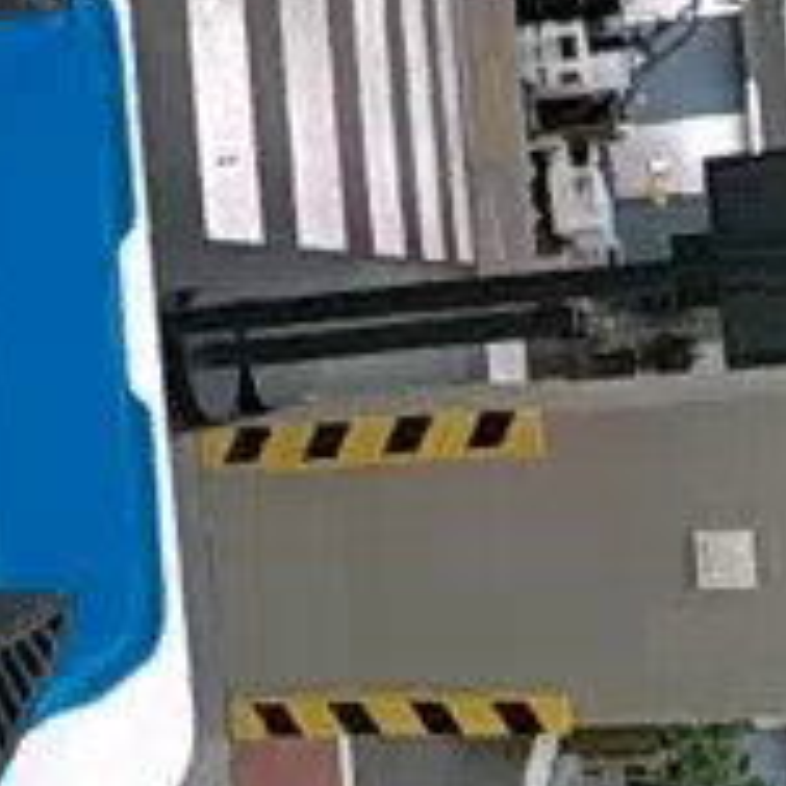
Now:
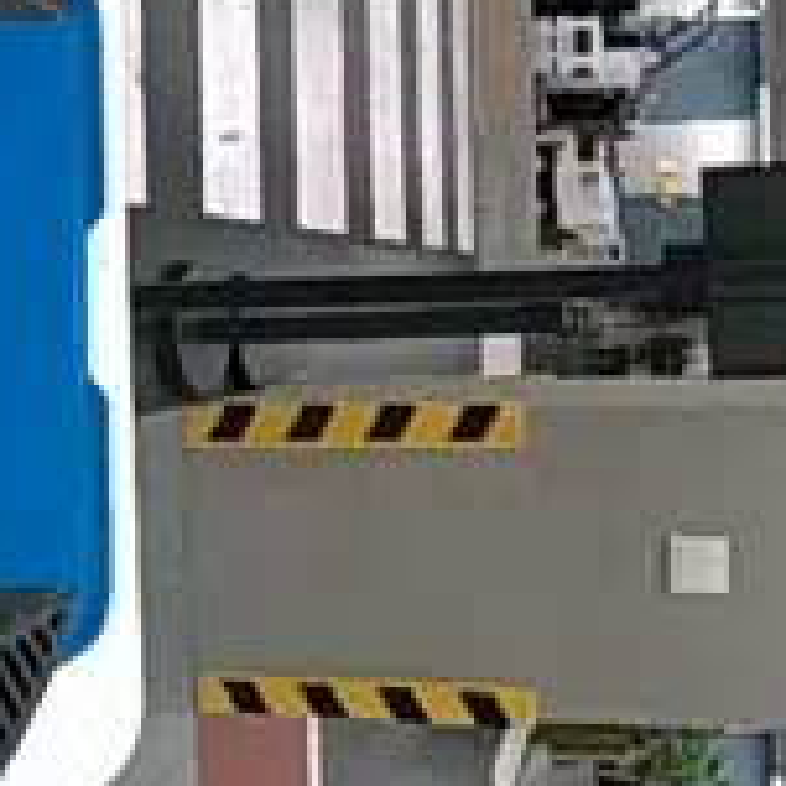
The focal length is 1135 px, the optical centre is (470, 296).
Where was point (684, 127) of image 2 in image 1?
[674, 126]
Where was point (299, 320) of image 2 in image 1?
[305, 338]
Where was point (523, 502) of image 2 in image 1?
[543, 506]
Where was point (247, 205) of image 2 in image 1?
[247, 228]
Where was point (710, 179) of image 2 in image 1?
[712, 170]
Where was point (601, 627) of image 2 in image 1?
[629, 627]
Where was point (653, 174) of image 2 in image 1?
[646, 174]
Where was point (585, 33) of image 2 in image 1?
[570, 39]
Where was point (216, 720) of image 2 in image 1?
[249, 746]
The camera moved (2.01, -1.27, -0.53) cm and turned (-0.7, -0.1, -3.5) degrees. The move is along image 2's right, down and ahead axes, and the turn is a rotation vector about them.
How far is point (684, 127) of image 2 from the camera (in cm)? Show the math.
In image 1: (674, 126)
Lens distortion: small
Without the rotation = (674, 126) rotated by (0.7, 0.1, 3.5) degrees = (687, 125)
Parallax in x = 687 − 684 = 3 px, too small to triangulate
Depth ≈ 901.9 cm
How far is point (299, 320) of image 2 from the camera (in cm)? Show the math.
In image 1: (305, 338)
Lens distortion: small
Without the rotation = (305, 338) rotated by (0.7, 0.1, 3.5) degrees = (305, 314)
Parallax in x = 305 − 299 = 6 px, too small to triangulate
Depth ≈ 263.2 cm
